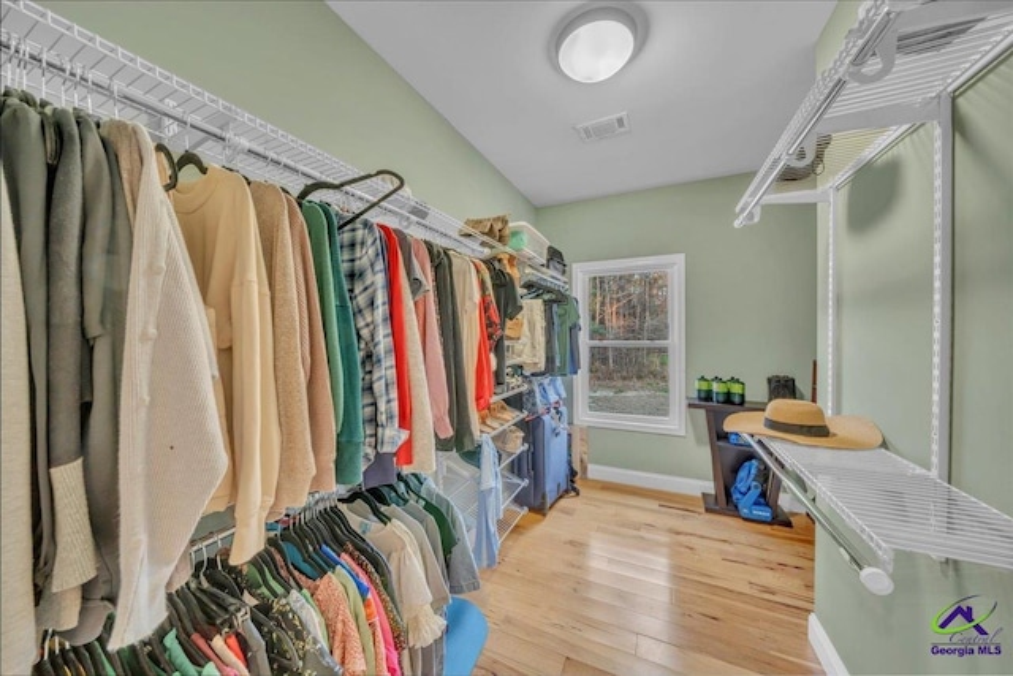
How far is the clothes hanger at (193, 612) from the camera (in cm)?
76.6
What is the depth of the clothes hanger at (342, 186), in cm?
88.4
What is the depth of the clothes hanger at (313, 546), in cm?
103.4
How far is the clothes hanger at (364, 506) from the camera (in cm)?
126.6
